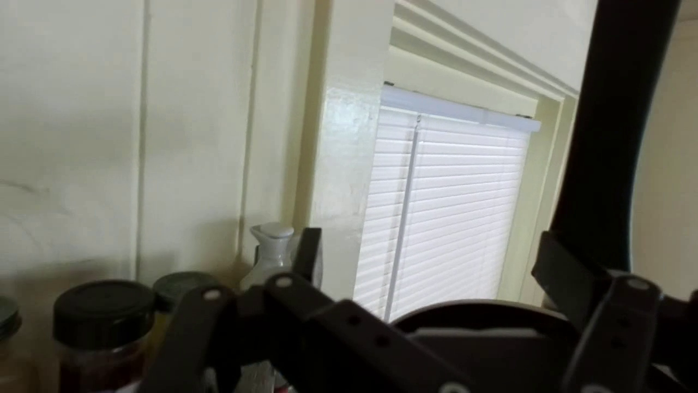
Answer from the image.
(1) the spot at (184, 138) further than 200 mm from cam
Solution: yes
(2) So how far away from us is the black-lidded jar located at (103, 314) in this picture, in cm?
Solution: 21.5 cm, roughly.
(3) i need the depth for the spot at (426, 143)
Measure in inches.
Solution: That's 27.2 in.
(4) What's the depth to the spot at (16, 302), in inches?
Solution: Somewhere near 9.7 in.
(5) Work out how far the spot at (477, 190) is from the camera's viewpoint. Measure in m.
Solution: It's roughly 0.902 m from the lens.
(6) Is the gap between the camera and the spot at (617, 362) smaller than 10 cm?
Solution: yes
